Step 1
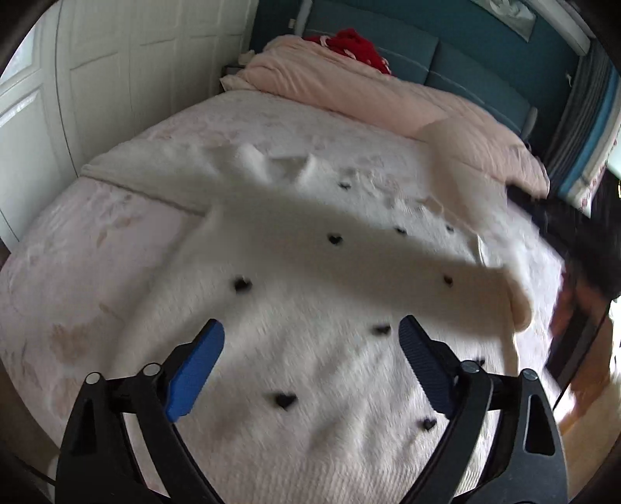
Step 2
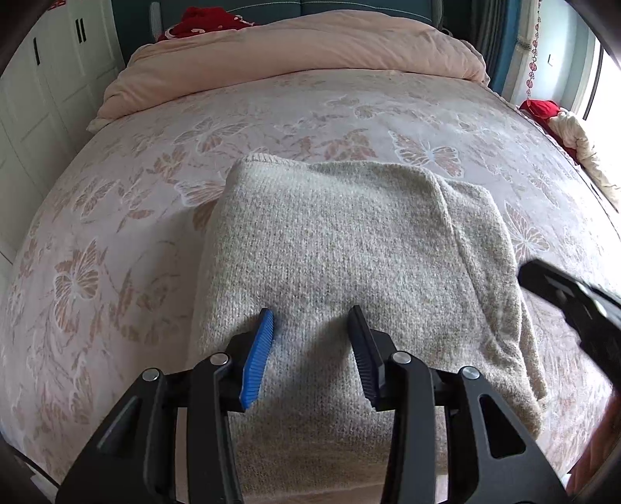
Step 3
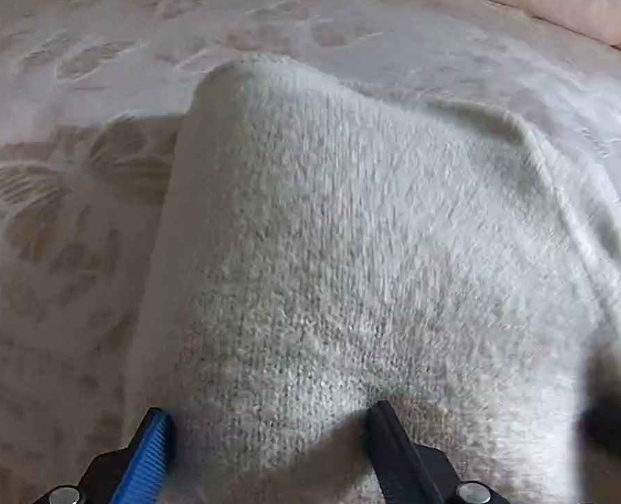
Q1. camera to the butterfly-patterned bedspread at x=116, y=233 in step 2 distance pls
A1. 24.2 centimetres

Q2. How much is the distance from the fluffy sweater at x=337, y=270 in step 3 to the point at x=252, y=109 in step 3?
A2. 8.0 centimetres

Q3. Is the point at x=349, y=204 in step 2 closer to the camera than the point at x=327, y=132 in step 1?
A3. Yes

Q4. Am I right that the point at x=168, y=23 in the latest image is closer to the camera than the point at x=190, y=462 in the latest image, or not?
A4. No

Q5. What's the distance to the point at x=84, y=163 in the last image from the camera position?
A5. 22.7 centimetres

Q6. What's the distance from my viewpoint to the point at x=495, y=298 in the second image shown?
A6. 12.1 centimetres

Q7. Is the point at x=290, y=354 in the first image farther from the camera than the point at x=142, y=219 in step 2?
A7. No

